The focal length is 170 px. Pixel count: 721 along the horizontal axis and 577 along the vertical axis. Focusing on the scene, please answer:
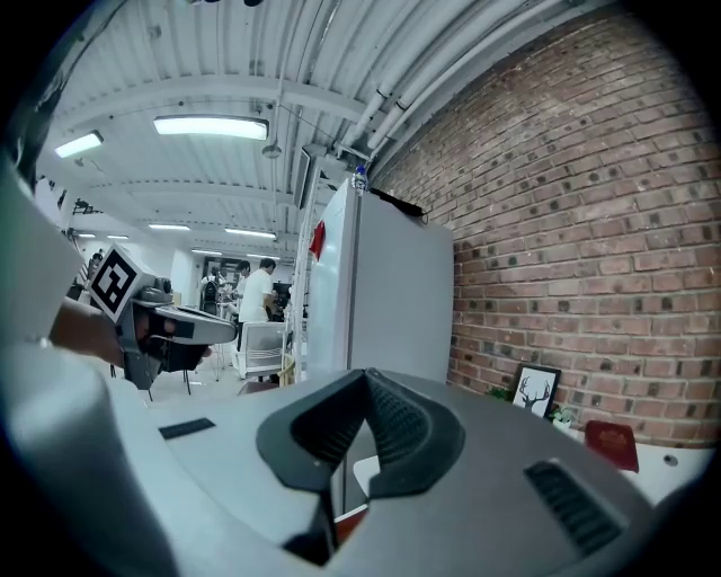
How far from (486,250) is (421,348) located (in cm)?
50.4

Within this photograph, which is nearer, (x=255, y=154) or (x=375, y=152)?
(x=375, y=152)

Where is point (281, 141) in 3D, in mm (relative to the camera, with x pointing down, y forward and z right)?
(-1730, 1538, -1007)

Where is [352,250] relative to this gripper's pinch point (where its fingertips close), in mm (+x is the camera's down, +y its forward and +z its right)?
(-160, 384, -34)

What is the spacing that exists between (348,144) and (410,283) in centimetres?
154.9

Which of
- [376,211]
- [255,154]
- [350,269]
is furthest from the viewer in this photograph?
[255,154]

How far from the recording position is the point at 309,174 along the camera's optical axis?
5.900 ft

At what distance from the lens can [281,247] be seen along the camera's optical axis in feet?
14.194

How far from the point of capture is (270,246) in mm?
4230

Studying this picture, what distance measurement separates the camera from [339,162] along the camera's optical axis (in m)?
1.557

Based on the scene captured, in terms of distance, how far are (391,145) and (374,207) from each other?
1467mm

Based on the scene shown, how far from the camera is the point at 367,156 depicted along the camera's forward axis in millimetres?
1425

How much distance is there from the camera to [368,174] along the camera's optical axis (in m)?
1.812

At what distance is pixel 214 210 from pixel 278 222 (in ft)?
4.875

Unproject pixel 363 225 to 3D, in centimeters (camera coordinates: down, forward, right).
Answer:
(-19.2, 51.7, -0.9)

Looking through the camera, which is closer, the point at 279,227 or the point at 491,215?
the point at 491,215

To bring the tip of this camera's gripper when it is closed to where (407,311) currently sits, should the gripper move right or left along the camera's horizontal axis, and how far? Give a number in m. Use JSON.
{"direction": "right", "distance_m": 0.151}

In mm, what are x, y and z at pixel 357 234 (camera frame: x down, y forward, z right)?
(-159, 507, -26)

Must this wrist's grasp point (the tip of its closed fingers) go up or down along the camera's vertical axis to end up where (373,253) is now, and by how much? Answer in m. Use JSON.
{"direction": "up", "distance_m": 0.161}

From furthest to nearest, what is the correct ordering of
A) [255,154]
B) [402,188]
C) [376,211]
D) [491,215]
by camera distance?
1. [255,154]
2. [402,188]
3. [491,215]
4. [376,211]

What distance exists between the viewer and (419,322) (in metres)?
0.615

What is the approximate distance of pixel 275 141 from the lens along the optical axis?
4.285ft

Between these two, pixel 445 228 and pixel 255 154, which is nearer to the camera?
pixel 445 228

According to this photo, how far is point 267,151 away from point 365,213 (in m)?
1.631

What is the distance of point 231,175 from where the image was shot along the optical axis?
77.19 inches

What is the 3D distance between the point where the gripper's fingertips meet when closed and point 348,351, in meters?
0.395

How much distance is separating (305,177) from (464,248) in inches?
78.88
